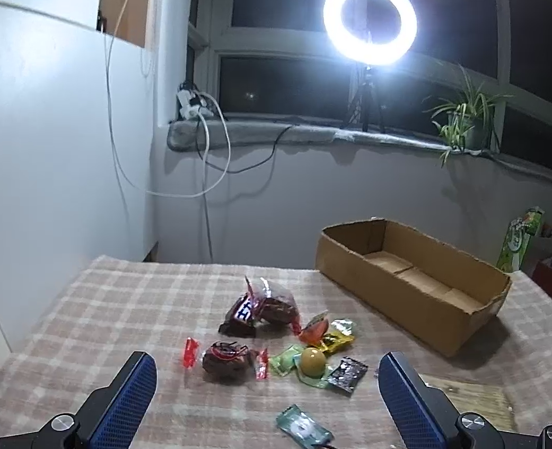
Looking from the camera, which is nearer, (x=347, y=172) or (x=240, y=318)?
(x=240, y=318)

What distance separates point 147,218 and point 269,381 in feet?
2.03

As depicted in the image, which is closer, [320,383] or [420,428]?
[420,428]

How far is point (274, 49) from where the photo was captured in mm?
1378

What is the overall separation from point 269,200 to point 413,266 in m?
0.44

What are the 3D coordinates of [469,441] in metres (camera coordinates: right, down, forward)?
(0.050, 0.052, 0.058)

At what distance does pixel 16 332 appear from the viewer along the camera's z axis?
27.5 cm

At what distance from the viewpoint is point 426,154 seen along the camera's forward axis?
0.81m

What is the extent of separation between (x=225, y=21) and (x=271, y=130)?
921mm

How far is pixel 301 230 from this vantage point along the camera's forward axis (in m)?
0.88

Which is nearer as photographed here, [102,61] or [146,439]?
[146,439]

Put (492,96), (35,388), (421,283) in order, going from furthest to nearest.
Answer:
(492,96) > (421,283) > (35,388)

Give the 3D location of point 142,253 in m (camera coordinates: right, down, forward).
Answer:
(-0.325, 0.065, 0.751)

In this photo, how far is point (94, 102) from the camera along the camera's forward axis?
1.501 ft

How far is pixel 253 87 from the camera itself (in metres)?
1.47

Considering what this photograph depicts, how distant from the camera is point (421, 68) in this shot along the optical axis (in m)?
1.41

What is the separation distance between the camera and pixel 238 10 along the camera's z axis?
1.31 meters

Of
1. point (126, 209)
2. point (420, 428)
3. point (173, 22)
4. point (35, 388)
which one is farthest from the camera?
point (173, 22)

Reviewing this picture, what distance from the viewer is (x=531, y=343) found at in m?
0.32

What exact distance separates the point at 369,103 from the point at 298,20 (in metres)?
0.80

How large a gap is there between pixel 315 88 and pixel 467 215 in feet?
3.09

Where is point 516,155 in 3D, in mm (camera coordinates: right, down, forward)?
(1438, -466, 1551)

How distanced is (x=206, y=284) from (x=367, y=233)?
276mm
